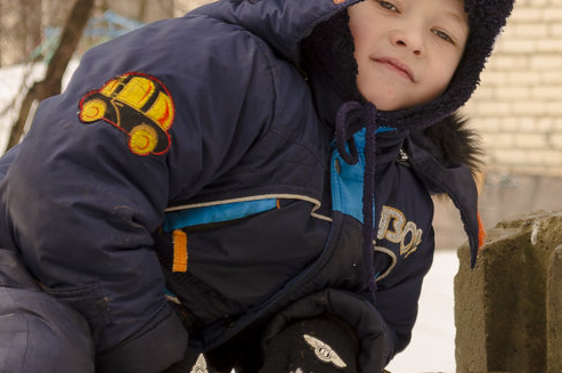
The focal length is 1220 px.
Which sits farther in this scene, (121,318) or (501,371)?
(501,371)

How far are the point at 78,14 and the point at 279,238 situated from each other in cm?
619

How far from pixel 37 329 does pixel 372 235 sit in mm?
487

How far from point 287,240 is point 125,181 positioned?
24 cm

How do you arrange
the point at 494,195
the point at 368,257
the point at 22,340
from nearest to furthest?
the point at 22,340 → the point at 368,257 → the point at 494,195

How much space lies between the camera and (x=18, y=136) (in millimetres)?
8188

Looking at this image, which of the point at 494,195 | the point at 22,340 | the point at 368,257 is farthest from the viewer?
the point at 494,195

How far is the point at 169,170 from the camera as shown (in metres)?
1.56

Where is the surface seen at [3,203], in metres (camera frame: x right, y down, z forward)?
(-0.36, 0.02, 1.64)

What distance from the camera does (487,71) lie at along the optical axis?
813 cm

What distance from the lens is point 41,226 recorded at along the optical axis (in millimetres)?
1502

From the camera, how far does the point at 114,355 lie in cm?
152

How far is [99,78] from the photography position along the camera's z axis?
1565mm

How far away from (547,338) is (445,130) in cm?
40

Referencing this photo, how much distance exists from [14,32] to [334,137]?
55.2ft

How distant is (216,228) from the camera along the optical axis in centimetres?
164

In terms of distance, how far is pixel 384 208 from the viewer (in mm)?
1778

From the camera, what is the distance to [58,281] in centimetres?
151

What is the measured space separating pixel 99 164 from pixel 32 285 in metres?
0.17

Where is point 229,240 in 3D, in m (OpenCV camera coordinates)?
(-0.07, 0.07, 1.64)

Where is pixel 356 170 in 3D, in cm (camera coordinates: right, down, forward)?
(11, -2, 172)

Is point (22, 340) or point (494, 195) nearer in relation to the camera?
point (22, 340)

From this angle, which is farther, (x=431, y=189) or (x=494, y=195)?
(x=494, y=195)
